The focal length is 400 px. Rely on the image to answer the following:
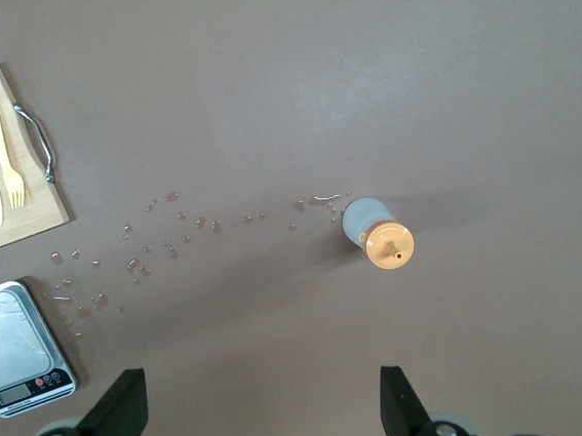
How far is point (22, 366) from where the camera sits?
0.598m

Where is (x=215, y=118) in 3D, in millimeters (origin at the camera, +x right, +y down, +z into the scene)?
(-108, -142, 570)

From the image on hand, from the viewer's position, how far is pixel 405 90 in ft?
1.838

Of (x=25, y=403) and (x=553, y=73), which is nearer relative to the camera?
(x=553, y=73)

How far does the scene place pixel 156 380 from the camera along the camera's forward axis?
0.641 m

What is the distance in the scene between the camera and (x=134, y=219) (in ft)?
1.955

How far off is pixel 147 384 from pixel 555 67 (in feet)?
2.552

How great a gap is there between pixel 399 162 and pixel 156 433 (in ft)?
1.948

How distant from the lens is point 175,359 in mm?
634

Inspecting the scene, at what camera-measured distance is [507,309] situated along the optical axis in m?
0.614

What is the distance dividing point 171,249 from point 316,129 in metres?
0.281

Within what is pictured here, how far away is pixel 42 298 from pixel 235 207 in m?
0.342

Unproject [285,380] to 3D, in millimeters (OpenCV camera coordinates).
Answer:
(-9, 264, 638)

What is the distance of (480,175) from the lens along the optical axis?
57.9 centimetres

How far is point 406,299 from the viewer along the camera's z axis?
0.613m

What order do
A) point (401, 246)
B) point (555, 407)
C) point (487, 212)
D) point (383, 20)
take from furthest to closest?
point (555, 407), point (487, 212), point (383, 20), point (401, 246)

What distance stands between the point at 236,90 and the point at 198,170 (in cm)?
12.6

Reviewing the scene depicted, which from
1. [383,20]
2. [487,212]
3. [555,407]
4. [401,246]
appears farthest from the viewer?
[555,407]

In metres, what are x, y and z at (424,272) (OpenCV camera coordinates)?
(0.204, 0.083, 0.605)

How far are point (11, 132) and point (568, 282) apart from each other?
2.799 ft

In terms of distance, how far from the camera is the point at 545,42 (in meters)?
0.547

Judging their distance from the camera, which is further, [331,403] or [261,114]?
[331,403]

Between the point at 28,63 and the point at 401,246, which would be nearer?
the point at 401,246
